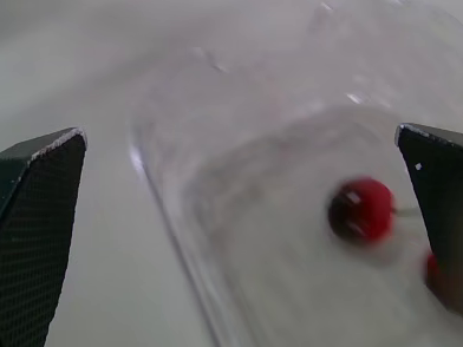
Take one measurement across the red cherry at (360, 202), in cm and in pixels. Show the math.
Physical span: about 3.1 cm
Edge pixels: (360, 178), (360, 243)
Apparent span = 243 - 178 = 65 px
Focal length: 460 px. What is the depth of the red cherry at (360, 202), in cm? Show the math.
Depth = focal length * physical span / apparent span = 460 * 3.1 / 65 = 21.9 cm
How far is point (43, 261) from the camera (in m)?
0.074
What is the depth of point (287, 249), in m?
0.224
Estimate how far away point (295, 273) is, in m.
0.218
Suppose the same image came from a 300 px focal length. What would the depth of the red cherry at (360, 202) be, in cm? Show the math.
Depth = focal length * physical span / apparent span = 300 * 3.1 / 65 = 14.3 cm
